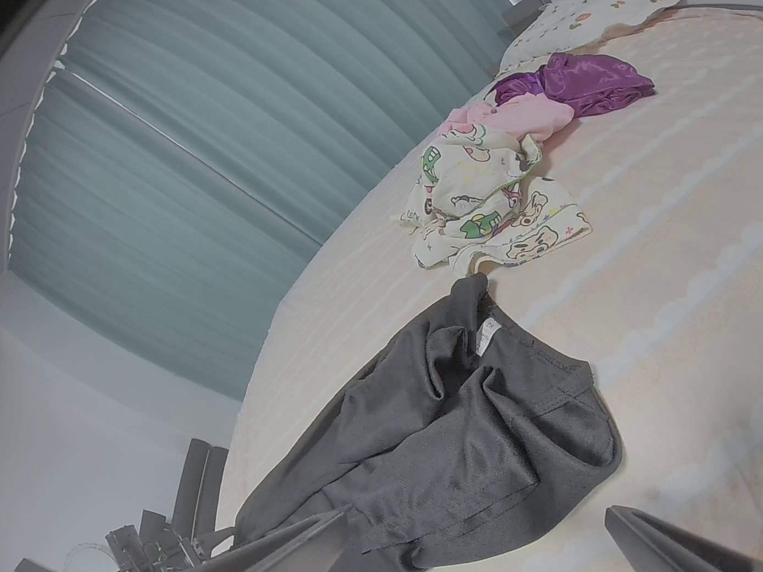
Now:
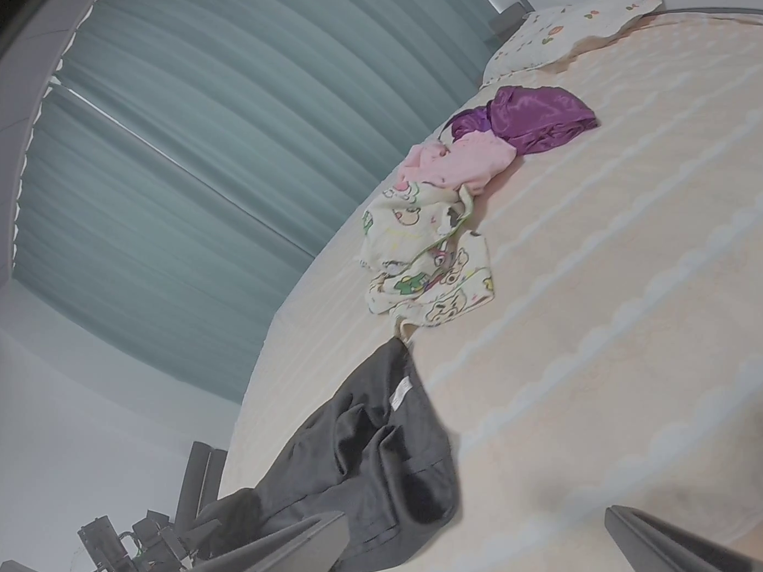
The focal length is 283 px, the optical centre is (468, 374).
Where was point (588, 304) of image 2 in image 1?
[711, 227]
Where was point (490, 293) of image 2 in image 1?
[588, 226]
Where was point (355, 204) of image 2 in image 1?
[365, 193]
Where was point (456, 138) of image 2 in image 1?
[502, 102]
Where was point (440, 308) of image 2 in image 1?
[521, 247]
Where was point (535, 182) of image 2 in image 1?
[604, 137]
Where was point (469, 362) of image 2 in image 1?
[581, 291]
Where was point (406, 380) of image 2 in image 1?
[491, 321]
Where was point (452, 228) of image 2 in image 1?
[522, 172]
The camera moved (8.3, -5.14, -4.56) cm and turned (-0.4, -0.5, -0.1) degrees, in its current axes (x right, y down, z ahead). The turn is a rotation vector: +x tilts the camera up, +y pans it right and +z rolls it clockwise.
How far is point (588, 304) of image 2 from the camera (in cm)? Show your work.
Match in image 1: (711, 227)
Lens distortion: too large to triangulate
Depth by eye ≈ 18.5 cm
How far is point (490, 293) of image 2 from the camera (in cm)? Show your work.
Match in image 1: (588, 226)
Lens distortion: too large to triangulate
Depth by eye ≈ 25.4 cm
